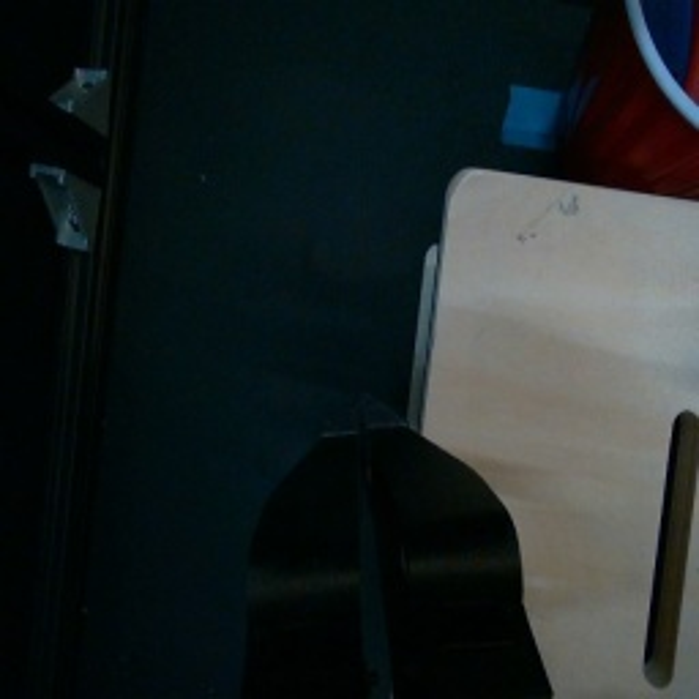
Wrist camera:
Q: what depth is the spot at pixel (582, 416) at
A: 12.8 centimetres
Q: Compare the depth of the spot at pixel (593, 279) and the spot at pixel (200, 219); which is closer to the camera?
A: the spot at pixel (593, 279)
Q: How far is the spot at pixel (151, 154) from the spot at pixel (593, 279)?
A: 24.5 centimetres
